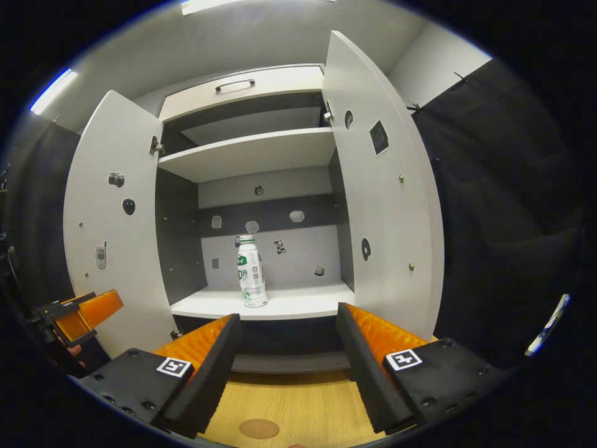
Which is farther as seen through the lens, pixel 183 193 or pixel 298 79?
pixel 183 193

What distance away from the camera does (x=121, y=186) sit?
26.9 centimetres

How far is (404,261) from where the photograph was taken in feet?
0.591

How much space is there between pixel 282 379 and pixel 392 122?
72.6cm

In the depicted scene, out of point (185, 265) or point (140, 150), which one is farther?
point (185, 265)

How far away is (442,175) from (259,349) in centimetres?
120.2

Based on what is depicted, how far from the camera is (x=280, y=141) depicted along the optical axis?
1.393 ft

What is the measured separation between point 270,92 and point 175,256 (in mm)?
578

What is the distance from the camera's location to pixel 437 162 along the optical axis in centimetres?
84.7

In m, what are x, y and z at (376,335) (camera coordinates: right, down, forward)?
(0.050, 0.076, 0.097)

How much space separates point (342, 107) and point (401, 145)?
21.5 centimetres

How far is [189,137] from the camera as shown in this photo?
551mm

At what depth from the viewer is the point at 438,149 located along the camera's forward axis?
2.692 feet

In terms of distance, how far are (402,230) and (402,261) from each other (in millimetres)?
37

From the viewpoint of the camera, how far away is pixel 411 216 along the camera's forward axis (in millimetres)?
164

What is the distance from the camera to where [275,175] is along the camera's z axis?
0.701 meters

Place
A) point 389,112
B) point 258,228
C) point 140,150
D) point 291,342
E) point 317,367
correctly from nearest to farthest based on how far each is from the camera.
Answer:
point 389,112
point 140,150
point 317,367
point 291,342
point 258,228

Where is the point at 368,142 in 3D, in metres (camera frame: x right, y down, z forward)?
(0.095, -0.123, 0.234)

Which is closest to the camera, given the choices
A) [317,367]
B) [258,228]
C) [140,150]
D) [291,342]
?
[140,150]

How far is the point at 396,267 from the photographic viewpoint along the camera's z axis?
20.0 centimetres

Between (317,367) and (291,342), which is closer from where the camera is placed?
(317,367)

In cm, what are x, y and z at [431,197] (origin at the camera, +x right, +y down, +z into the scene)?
(10.9, -2.5, 13.4)

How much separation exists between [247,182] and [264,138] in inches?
12.86
